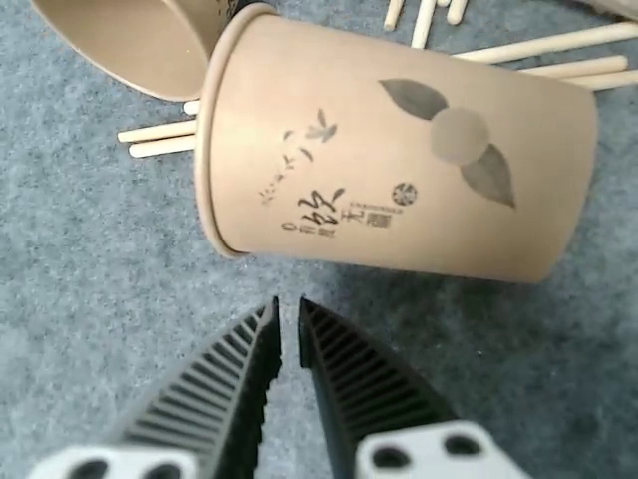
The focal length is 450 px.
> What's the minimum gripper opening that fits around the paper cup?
2.0 in
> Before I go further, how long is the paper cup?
3.2 in
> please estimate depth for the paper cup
3.6 in
